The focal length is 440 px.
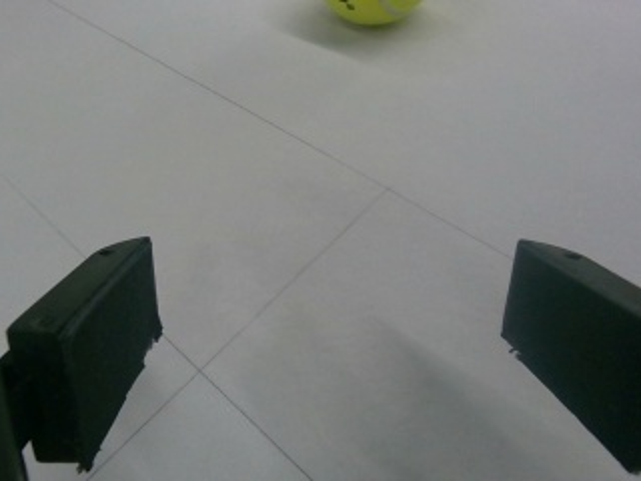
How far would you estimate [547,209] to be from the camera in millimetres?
162

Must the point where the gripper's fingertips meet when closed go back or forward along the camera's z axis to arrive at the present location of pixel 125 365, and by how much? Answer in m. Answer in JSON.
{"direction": "back", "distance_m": 0.032}

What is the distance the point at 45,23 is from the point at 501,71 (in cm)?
25.0

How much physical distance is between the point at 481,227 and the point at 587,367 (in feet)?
0.28

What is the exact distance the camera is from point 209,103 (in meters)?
0.20

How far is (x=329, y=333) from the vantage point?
0.13 metres

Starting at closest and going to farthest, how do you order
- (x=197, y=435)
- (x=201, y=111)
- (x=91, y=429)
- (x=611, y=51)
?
(x=91, y=429) → (x=197, y=435) → (x=201, y=111) → (x=611, y=51)

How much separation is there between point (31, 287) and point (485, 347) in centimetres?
14.3

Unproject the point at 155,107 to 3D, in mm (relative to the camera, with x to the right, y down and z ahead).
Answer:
(-75, -61, 193)

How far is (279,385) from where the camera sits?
120 millimetres

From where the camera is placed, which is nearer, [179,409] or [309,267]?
[179,409]

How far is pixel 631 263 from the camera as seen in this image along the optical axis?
148 mm

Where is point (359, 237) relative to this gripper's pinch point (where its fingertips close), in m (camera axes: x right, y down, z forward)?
(0.012, -0.007, 0.039)

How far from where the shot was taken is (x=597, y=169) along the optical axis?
0.17 meters

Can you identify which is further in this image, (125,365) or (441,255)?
(441,255)

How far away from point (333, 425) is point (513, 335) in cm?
5.1

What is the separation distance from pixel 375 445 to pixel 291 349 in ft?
0.11

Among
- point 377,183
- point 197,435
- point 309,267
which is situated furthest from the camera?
point 377,183

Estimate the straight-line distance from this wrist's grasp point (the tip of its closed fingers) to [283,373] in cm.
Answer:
3.4

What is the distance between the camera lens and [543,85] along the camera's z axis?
0.21 m

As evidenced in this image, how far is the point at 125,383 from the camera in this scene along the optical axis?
0.267ft

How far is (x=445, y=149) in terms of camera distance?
179 millimetres

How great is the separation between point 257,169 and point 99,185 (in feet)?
0.20

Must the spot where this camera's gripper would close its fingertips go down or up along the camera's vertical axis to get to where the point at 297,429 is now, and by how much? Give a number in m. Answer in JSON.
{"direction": "down", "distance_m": 0.043}

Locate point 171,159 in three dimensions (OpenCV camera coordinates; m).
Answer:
(-0.061, -0.033, 0.173)

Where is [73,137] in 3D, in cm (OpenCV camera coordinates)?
(-10.7, -4.5, 18.0)

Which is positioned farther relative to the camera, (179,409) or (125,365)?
(179,409)
